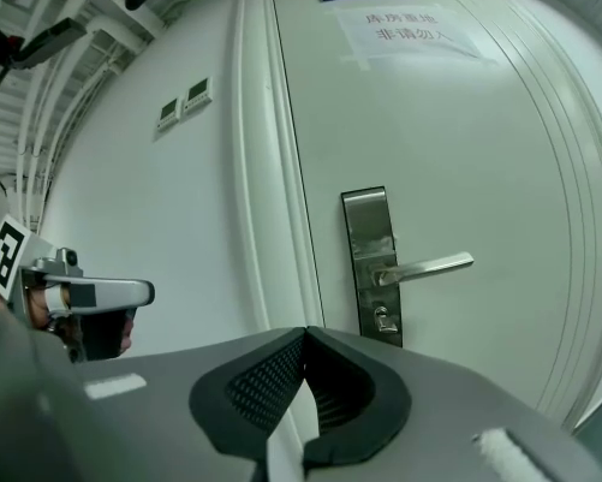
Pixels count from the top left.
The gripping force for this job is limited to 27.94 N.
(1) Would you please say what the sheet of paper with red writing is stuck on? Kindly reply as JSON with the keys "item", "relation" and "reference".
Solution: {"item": "sheet of paper", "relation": "on", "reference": "door"}
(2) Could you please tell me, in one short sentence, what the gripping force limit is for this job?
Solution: The gripping force limit is 27.94 N.
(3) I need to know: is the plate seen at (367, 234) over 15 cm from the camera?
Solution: yes
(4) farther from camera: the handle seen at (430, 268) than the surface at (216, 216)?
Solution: no
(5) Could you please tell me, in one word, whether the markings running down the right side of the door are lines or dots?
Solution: Lines
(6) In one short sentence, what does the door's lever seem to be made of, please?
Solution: The lever seems to be made of shiny metal.
